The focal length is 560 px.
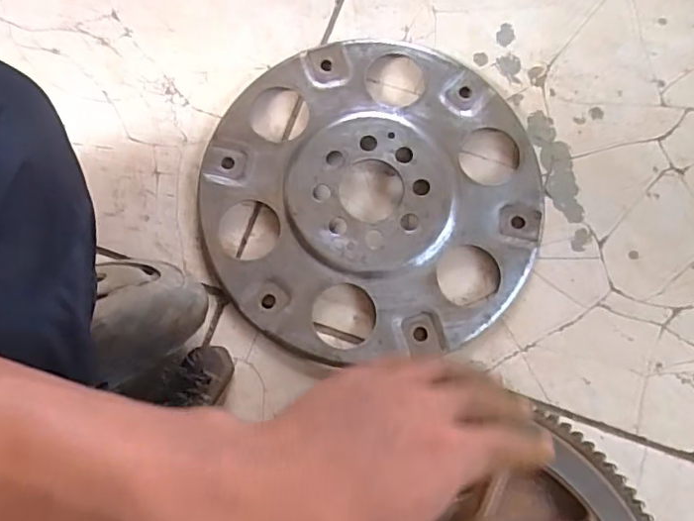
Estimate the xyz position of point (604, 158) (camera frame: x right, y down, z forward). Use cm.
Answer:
(20.5, -8.1, 44.9)

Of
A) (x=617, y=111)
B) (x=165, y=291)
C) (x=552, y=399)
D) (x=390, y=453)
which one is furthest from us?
(x=617, y=111)

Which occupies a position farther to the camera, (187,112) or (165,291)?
(187,112)

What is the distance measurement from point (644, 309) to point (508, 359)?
0.110 m

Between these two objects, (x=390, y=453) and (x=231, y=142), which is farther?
(x=231, y=142)

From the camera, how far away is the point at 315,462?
22.6 cm

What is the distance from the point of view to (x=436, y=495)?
22.6cm

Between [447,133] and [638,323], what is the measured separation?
204mm

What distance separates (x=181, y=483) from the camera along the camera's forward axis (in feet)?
0.694

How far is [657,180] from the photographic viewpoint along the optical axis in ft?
1.456

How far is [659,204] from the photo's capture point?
441 mm

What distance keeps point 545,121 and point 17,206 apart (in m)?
0.378

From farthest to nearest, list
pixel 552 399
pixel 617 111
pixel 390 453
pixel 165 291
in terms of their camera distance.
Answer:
1. pixel 617 111
2. pixel 552 399
3. pixel 165 291
4. pixel 390 453

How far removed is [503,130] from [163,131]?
0.277 metres

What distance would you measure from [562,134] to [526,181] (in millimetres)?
55

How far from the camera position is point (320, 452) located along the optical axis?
9.03 inches

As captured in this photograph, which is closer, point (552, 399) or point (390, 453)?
point (390, 453)

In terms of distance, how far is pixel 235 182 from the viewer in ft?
1.466

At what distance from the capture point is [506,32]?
46.9 centimetres

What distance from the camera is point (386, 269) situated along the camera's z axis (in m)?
0.425

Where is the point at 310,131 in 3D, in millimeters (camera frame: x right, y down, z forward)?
(-29, -103, 449)

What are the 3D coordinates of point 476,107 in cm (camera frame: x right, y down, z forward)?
(10.4, -12.3, 45.2)

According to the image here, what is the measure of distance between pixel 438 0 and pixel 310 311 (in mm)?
285
